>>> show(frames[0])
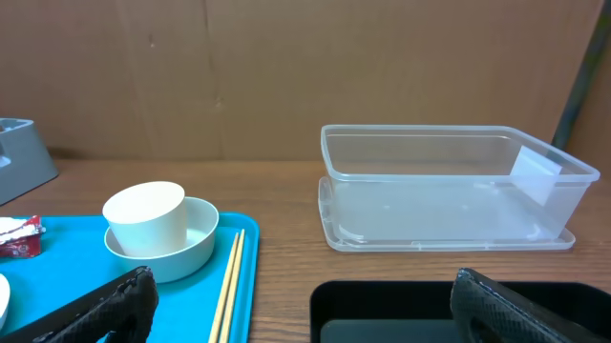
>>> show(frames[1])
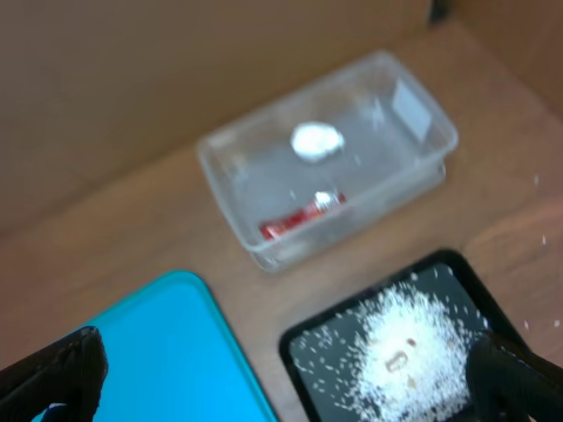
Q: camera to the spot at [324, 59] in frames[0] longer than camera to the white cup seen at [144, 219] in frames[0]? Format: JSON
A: {"result": true}
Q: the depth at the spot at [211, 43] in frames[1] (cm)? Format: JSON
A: {"result_cm": 53.0}
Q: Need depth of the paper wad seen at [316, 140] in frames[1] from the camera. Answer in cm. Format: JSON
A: {"result_cm": 60.0}
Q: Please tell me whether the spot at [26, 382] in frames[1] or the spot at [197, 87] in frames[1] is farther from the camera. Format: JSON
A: {"result": "spot at [197, 87] in frames[1]"}
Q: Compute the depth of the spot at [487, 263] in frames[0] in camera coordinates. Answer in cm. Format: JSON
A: {"result_cm": 36.6}
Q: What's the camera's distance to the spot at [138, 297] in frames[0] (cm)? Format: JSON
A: {"result_cm": 8.5}
